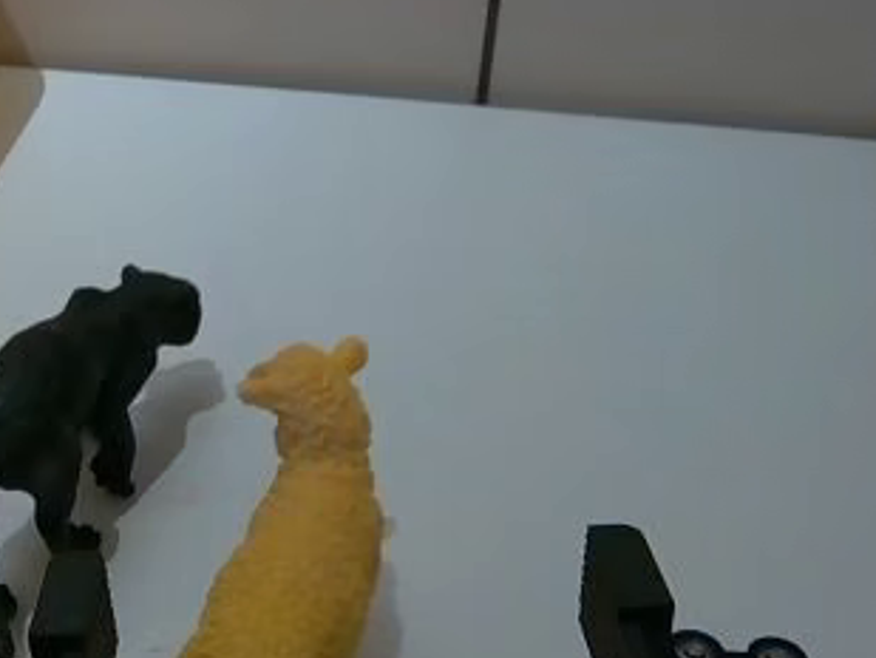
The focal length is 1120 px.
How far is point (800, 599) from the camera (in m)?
0.268
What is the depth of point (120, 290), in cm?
27.0
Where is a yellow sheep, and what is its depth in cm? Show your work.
Position in the image: (282, 619)
Endpoints: (229, 556), (372, 593)
Apparent span = sqrt((372 - 229)^2 + (593 - 556)^2) = 148 px
Actual span: about 2.7 cm
Depth = focal length * actual span / apparent span = 1120 * 2.7 / 148 = 20.4 cm
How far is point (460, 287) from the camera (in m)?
0.359
